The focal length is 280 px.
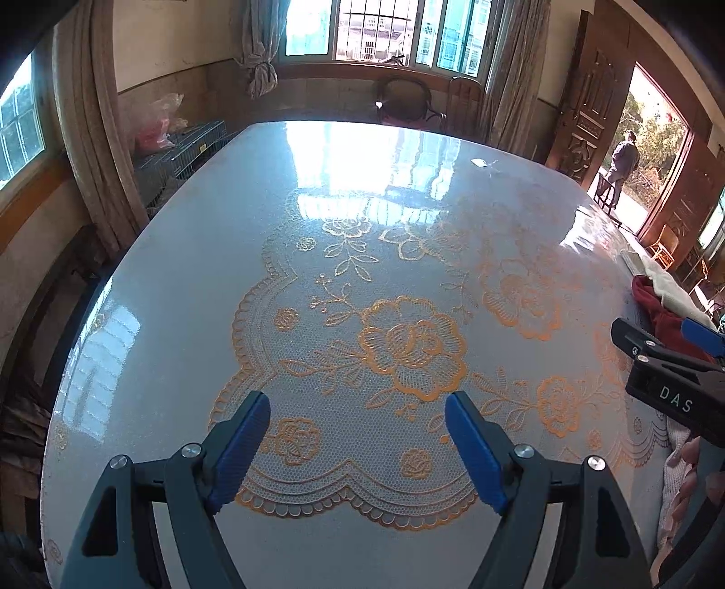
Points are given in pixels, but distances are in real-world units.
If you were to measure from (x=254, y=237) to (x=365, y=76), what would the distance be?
257.7 cm

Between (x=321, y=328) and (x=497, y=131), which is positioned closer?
(x=321, y=328)

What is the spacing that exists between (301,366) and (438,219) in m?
0.284

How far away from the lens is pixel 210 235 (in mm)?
329

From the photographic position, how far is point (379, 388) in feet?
0.725

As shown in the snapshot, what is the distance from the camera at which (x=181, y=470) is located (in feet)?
0.197

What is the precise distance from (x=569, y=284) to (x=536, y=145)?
309.8cm

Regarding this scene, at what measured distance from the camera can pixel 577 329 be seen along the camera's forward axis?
0.887 feet

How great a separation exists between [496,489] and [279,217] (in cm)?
37.8

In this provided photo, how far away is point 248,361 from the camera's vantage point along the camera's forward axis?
0.234 meters

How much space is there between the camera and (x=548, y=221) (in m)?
0.420

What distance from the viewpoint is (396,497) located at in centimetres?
17.6

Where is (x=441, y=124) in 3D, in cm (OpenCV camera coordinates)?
(72.7, -165.6, 194.0)

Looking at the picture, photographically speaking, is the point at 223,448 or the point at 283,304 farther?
the point at 283,304

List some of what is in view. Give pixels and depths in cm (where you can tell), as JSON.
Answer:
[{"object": "glossy tabletop", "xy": [190, 272], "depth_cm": 28.8}, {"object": "red garment", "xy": [662, 313]}]

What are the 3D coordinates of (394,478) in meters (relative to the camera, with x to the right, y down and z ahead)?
(0.028, 0.123, 0.184)

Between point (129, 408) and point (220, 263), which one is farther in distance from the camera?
point (220, 263)

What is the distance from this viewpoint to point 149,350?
0.225m
